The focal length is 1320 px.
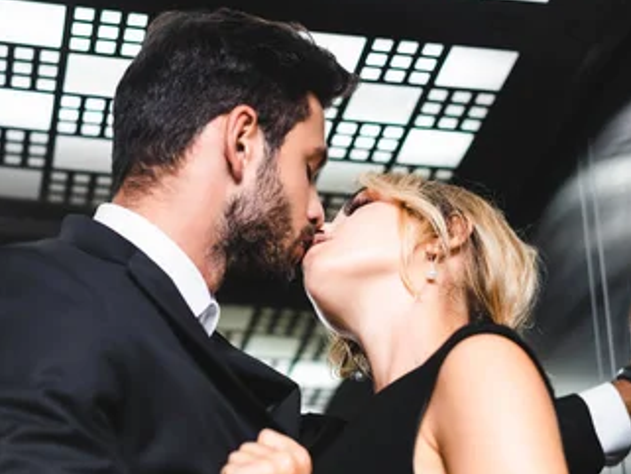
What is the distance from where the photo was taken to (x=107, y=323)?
1671 millimetres

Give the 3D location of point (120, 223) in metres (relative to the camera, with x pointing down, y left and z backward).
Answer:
(-0.02, 0.30, -2.02)

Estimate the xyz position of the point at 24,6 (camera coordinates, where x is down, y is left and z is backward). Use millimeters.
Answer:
(-496, 628, -2833)

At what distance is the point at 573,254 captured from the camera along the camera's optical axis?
130 inches

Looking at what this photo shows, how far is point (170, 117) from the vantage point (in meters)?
2.17

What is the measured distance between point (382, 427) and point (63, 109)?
5.60ft

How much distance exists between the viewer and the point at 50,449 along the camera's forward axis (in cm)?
151

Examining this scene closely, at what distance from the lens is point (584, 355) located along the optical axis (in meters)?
3.19

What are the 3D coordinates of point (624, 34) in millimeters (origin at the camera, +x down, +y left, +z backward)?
(-447, -681, -2942)

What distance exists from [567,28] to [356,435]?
1335 mm

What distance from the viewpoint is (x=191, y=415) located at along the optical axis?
5.62ft

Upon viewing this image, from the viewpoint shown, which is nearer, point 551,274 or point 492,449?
point 492,449

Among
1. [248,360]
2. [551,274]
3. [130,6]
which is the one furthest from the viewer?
[551,274]

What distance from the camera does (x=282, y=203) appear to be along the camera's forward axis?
2160mm

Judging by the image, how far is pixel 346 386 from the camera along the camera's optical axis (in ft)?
18.0

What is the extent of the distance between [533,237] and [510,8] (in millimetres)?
952

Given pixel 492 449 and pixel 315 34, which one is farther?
pixel 315 34

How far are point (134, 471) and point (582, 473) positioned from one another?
1219mm

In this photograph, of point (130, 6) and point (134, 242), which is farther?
point (130, 6)

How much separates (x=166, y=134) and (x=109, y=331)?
577 mm

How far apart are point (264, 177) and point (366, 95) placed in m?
1.09

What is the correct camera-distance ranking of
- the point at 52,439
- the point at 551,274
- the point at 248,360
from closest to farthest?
the point at 52,439
the point at 248,360
the point at 551,274

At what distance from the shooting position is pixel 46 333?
1610 mm
